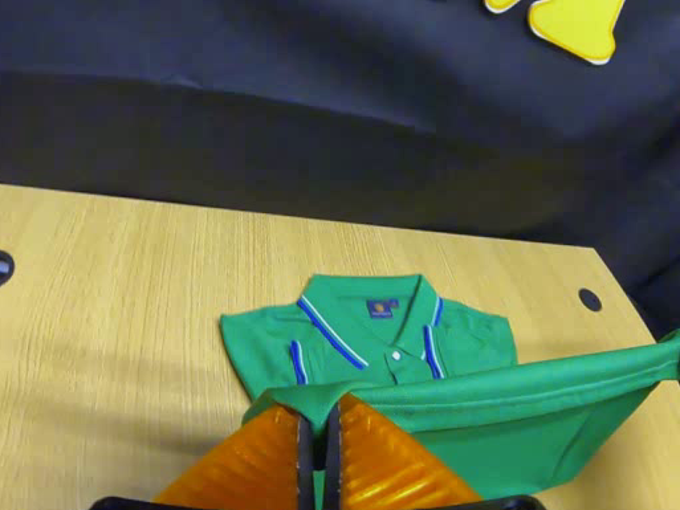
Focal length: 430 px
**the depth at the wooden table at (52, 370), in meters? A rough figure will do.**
around 0.29 meters

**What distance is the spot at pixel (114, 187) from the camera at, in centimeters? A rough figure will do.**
around 46 centimeters

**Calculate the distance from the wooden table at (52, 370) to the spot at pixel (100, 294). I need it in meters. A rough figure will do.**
around 0.10 meters

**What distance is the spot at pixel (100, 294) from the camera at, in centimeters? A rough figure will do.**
around 37 centimeters

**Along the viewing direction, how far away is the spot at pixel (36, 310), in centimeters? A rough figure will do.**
around 33 centimeters

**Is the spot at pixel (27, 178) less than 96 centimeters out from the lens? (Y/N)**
Y

